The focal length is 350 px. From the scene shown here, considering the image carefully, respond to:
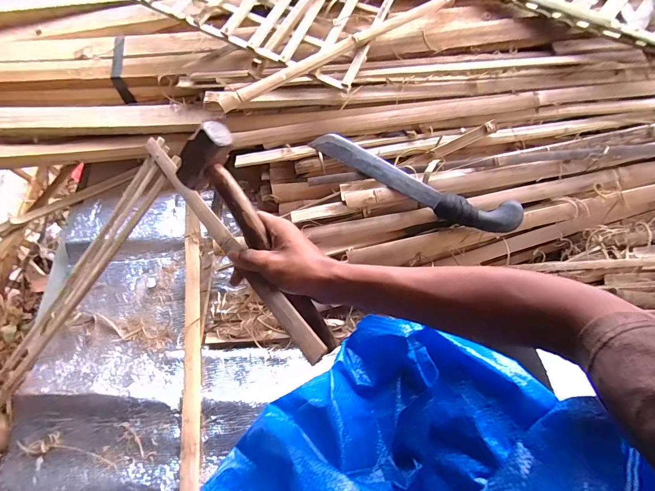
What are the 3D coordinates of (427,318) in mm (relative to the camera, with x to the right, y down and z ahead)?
(100, 73, 339)

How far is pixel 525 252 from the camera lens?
2.072 feet

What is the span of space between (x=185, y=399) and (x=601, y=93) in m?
0.945

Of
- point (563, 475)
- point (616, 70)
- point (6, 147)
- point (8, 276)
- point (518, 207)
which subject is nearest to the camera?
point (563, 475)

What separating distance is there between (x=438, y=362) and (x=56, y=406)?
2.013 feet

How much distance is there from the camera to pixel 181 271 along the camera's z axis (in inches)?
27.28

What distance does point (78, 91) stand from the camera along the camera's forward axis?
77.3 centimetres

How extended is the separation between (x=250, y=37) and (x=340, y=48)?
7.00 inches

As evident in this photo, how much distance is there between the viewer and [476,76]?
0.681 metres

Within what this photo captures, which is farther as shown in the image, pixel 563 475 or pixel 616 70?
pixel 616 70

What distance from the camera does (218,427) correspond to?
54.8 cm

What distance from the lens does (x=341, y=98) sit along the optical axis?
67.0 cm

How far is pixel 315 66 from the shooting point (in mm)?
643

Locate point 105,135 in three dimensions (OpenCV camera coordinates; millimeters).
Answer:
(-473, -233, 759)

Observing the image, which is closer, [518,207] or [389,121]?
[518,207]

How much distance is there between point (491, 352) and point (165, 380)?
0.521 metres

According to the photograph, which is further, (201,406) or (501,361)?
(201,406)

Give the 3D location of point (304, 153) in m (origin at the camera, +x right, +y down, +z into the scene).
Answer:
(-0.042, -0.171, 0.658)

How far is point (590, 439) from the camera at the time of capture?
29.5 centimetres

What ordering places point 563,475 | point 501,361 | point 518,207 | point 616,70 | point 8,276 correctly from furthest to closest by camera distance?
point 8,276
point 616,70
point 518,207
point 501,361
point 563,475

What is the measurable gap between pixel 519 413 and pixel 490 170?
1.323 ft

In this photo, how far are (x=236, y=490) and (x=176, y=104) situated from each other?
0.687 metres

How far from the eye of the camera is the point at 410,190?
61.0 centimetres
